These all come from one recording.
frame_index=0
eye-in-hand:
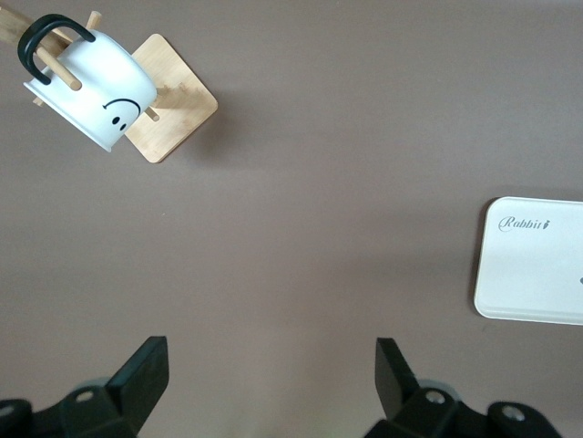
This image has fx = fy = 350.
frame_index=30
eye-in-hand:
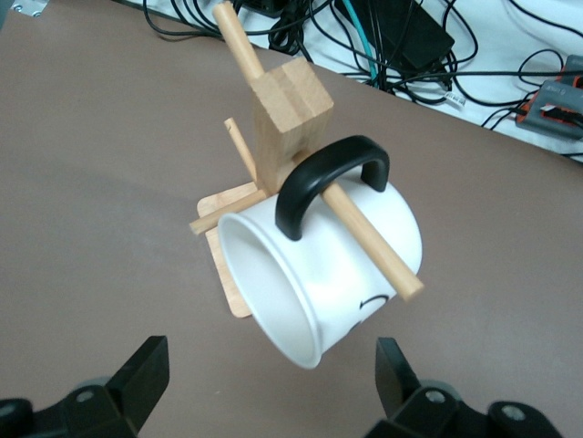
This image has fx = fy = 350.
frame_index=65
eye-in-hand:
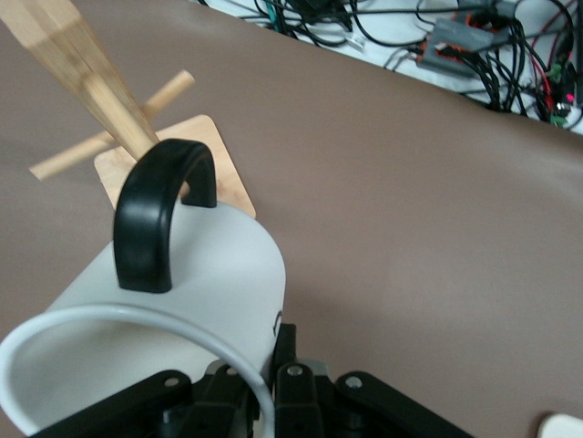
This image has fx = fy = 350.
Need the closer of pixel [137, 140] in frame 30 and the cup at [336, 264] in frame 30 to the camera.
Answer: The cup at [336, 264] in frame 30 sits closer.
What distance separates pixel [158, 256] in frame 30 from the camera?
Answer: It's roughly 0.452 meters from the lens.
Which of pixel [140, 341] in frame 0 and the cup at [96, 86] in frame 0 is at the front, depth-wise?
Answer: The nearer one is the cup at [96, 86] in frame 0.
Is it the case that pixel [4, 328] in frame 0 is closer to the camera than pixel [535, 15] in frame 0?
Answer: Nope.
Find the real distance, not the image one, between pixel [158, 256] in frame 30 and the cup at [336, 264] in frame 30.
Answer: Estimated: 0.347 meters.
